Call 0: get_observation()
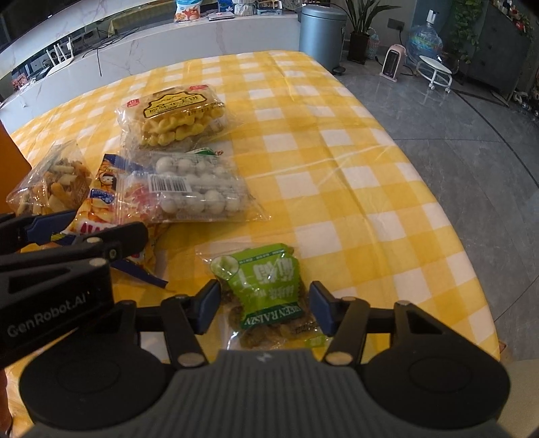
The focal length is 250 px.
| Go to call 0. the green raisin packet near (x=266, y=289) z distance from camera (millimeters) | 127 |
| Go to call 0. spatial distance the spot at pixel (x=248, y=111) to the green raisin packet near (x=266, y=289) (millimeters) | 227 |
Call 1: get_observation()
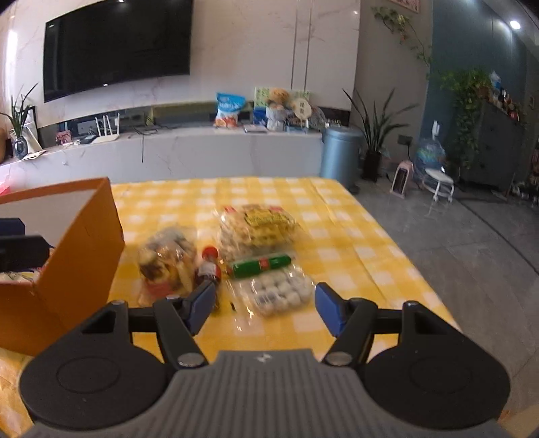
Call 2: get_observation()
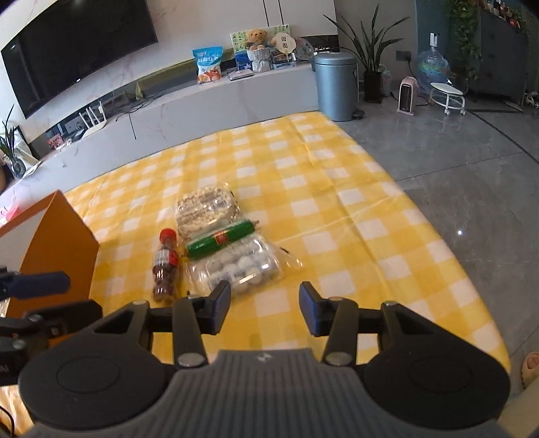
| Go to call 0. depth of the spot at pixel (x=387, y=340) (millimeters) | 137 |
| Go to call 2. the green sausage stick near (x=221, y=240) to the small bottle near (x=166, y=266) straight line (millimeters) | 67 |
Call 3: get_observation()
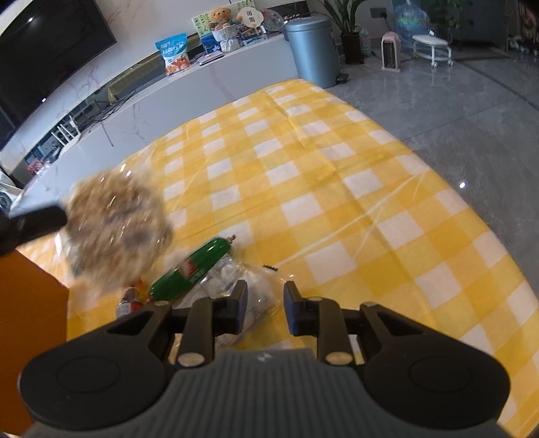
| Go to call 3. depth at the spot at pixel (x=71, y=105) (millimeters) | 1145 |
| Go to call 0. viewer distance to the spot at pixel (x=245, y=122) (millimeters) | 266 |
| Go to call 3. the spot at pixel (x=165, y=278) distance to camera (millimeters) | 191 |
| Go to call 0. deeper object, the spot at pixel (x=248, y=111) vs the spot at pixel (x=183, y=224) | spot at pixel (x=248, y=111) |
